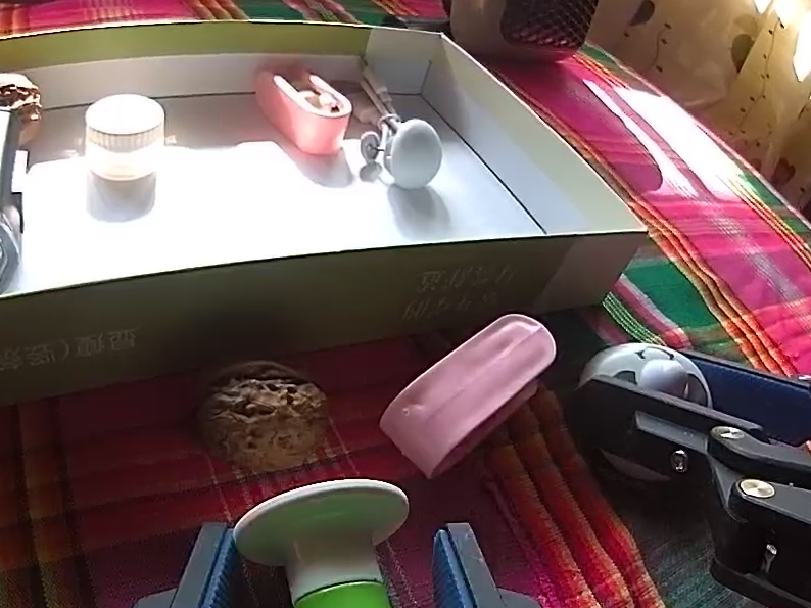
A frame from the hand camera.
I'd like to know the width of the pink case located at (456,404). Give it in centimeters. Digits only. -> 2.0
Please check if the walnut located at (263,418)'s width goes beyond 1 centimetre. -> Yes.
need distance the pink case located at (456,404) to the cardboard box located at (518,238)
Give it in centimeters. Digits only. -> 5.4
